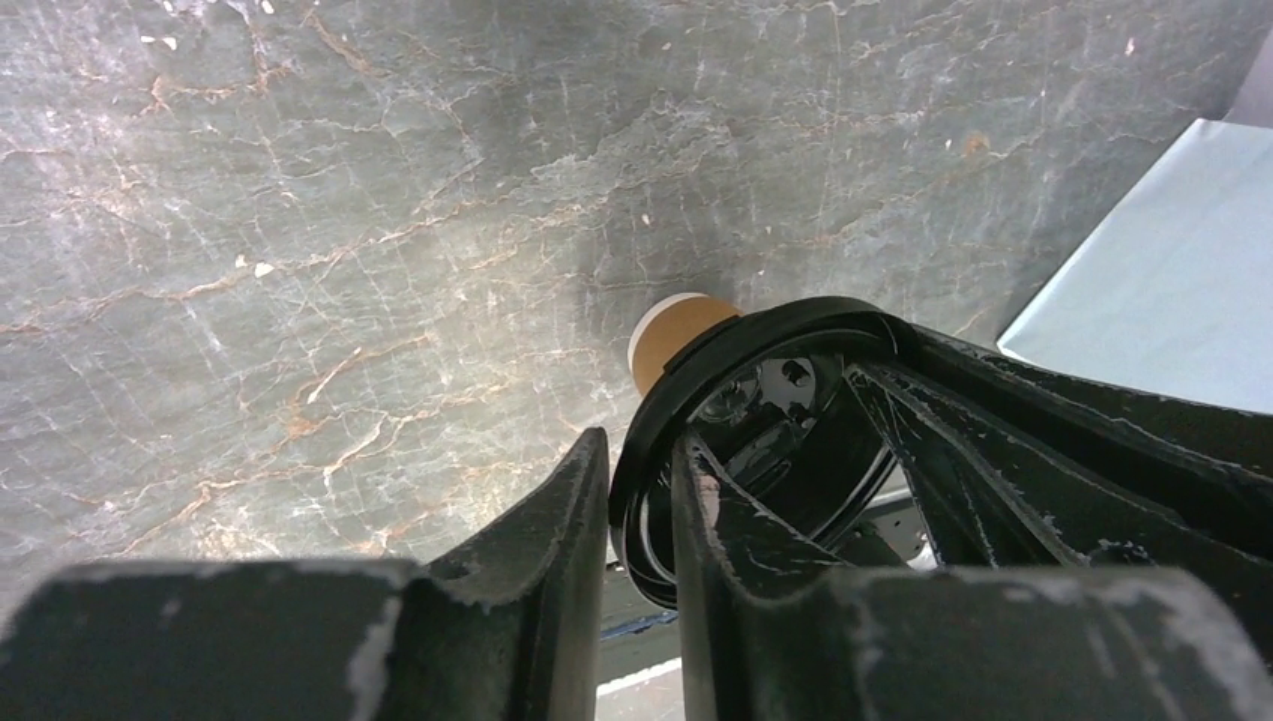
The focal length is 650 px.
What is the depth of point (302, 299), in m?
0.26
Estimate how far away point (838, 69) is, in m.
0.31
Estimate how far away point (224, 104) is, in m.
0.22
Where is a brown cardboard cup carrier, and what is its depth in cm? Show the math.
Position in the image: (682, 314)
Edges: (630, 366), (711, 298)
Size in pixels = √((711 − 630)² + (366 − 298)²) = 106 px
True size ≈ 5.5 cm
Distance from the camera = focal length × true size ÷ size in pixels = 650 × 5.5 ÷ 106 = 33.7 cm
